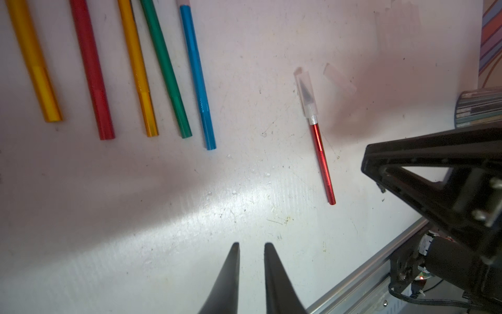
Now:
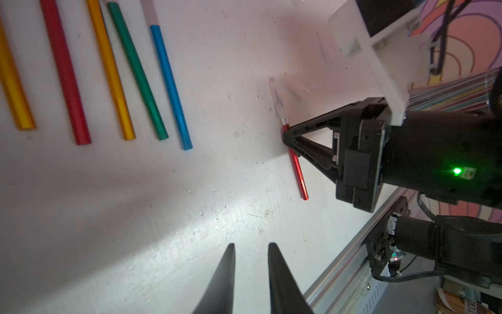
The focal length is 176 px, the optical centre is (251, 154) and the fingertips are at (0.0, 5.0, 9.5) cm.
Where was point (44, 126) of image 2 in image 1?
[70, 118]
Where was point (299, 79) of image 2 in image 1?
[343, 71]
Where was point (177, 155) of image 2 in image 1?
[200, 154]
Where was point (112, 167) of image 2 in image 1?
[134, 163]
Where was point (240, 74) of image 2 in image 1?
[276, 64]
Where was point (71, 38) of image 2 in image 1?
[96, 21]
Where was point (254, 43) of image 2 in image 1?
[296, 26]
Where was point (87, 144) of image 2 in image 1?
[111, 138]
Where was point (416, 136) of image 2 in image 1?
out of view
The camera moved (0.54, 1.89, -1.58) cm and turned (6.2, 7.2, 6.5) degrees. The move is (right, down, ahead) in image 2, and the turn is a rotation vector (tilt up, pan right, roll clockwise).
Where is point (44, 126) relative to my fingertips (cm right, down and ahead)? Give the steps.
In image 1: (70, 118)
Lens distortion: small
Without the rotation = (70, 118) rotated by (-6.2, -7.2, -6.5) degrees = (18, 158)
Disparity in y = 158 − 126 = 32 px
Pixels from centre = 158 − 154 = 4 px
Depth = (focal length × move down − pixels from centre × move ahead) ÷ disparity = (176 × 1.89 − 4 × (-1.58)) ÷ 32 = (332.64 − (-6.32)) ÷ 32 = 338.96 ÷ 32 = 10.6 cm
Right of the camera ≈ -12.6 cm
Down from the camera ≈ -1.6 cm
Offset = (right, down, depth) − fingertips = (-12.6, -1.6, 10.6) − (0.0, 5.0, 9.5) = (-12.6, -6.6, 1.1) cm
Between the fingers? no
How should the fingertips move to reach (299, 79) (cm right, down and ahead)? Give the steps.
In image 1: (343, 71)
Lens distortion: small
Without the rotation = (343, 71) rotated by (-6.2, -7.2, -6.5) degrees = (305, 89)
Disparity in y = 89 − 79 = 10 px
Pixels from centre = 89 − 154 = -65 px
Depth = (focal length × move down − pixels from centre × move ahead) ÷ disparity = (176 × 1.89 − (-65) × (-1.58)) ÷ 10 = (332.64 − 102.7) ÷ 10 = 229.94 ÷ 10 = 23.0 cm
Right of the camera ≈ 6.2 cm
Down from the camera ≈ -9.2 cm
Offset = (right, down, depth) − fingertips = (6.2, -9.2, 23.0) − (0.0, 5.0, 9.5) = (6.2, -14.2, 13.5) cm
Between the fingers? no
